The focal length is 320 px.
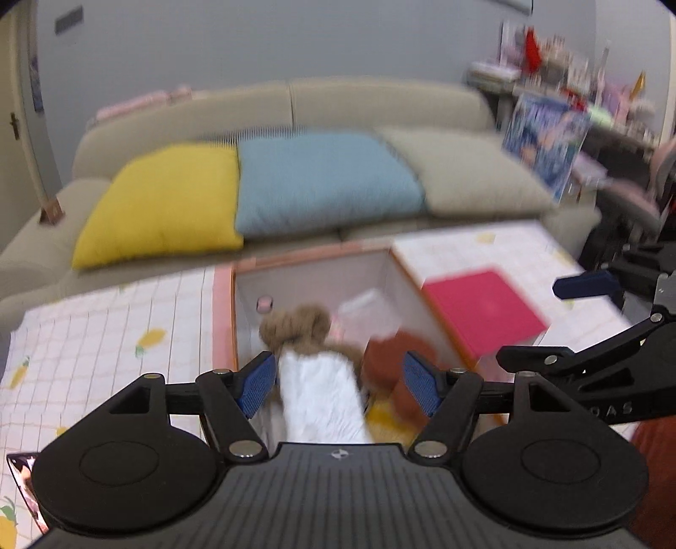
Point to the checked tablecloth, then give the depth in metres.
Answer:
(105, 338), 0.426 metres

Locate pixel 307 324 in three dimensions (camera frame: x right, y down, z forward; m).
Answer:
(-0.035, 0.046, 0.342)

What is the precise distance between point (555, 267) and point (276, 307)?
586 millimetres

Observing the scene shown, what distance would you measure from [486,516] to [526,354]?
139 millimetres

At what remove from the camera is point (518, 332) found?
298 mm

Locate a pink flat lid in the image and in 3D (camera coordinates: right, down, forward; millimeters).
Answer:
[481,310], at (157, 32, 324)

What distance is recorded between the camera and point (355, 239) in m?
0.685

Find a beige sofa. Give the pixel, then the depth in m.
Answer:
(380, 101), 1.161 m

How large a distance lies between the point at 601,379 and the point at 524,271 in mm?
542

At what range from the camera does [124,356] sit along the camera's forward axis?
40.3 cm

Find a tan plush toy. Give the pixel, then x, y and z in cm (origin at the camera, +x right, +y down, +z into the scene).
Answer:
[295, 327], at (-4.8, 5.0, 33.9)

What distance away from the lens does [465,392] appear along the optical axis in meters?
0.084

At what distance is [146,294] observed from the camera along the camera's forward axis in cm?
51.1

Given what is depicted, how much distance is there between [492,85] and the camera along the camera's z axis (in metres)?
1.191

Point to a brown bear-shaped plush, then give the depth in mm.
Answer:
(392, 359), 295 mm

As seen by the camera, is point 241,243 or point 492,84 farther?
point 492,84

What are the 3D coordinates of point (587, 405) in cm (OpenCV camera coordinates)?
(10.3, 5.2, 9.4)

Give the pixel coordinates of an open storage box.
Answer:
(222,312)

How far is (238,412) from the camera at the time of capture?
0.246 ft

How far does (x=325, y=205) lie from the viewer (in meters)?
0.623

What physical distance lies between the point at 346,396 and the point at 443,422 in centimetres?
20.2

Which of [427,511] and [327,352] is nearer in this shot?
[427,511]

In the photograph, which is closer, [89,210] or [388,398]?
[388,398]
